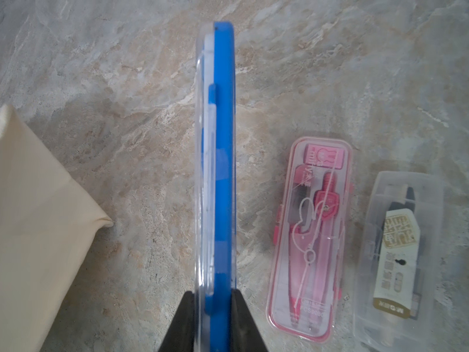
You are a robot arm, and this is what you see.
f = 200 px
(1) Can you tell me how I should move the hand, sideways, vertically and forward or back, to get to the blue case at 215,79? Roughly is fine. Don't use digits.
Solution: right: zero centimetres, up: nine centimetres, forward: three centimetres
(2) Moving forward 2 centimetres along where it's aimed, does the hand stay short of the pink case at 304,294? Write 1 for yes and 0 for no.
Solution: 1
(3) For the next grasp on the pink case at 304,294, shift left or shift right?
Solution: right
